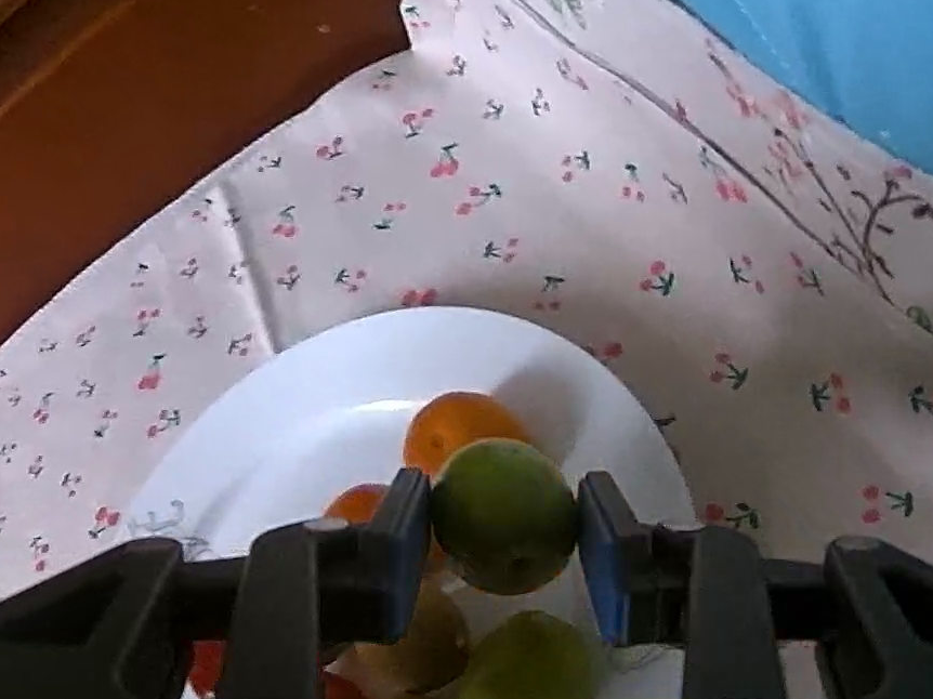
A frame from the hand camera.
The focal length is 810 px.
Question: How far from the camera would you say the cloth at [566, 156] is in centimeters? Roughly is fine. Write numbers in words.
Answer: Twenty-eight centimetres

Question: How far away from the viewer does the white plate at [314, 424] sit in centimeters? Roughly is fine. Write numbers in words.
Answer: Twenty-six centimetres

Question: Quick one: depth of the green fruit at [500, 498] in centimeters? Roughly is fine. Write numbers in words.
Answer: Thirteen centimetres

Question: How wide does the hand have to open to take the green fruit at [500, 498] in centimeters? Roughly is fine. Write numbers in words.
Answer: Two centimetres

